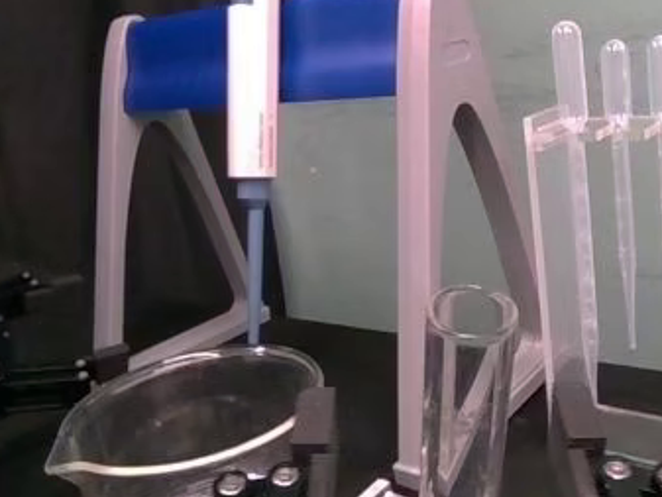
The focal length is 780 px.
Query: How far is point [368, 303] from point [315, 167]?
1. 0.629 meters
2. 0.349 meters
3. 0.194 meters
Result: 3
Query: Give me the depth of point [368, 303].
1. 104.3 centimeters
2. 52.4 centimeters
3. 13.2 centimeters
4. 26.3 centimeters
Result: 1
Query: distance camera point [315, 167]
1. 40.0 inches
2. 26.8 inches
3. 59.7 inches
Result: 1
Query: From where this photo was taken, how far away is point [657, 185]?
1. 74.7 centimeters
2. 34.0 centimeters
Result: 1
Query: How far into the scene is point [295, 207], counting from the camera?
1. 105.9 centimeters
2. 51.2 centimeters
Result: 1
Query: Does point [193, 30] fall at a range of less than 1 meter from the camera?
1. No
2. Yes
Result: 2
